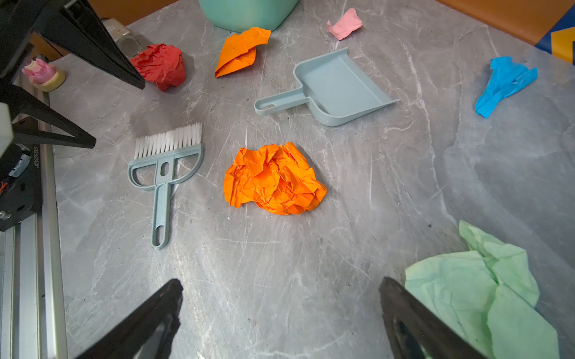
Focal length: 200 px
Input: Answer up or down. In the frame, which way is the large orange paper scrap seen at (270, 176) from the pale grey dustpan?
Output: down
Input: Is the pale grey dustpan hovering to the left of the claw?
Output: No
